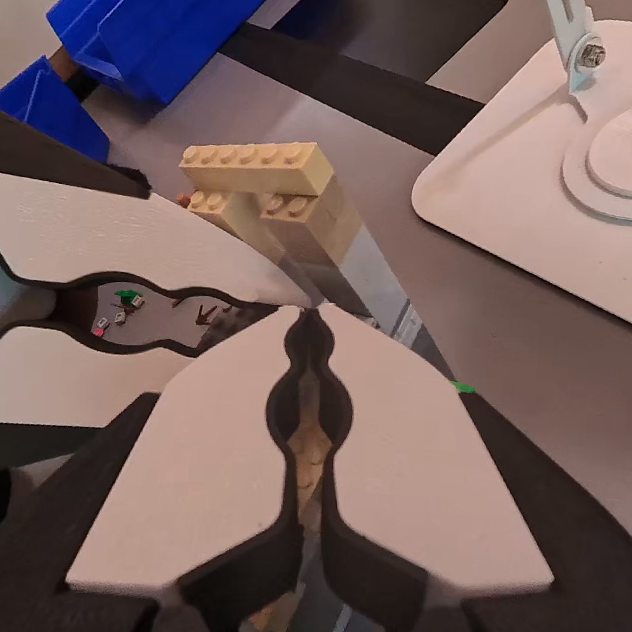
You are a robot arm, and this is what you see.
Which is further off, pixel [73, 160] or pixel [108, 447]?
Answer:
pixel [73, 160]
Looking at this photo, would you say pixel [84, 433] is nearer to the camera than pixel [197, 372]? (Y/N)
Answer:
N.
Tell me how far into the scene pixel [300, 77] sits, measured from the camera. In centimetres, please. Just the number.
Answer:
48.0
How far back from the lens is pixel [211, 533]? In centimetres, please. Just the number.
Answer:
6.8
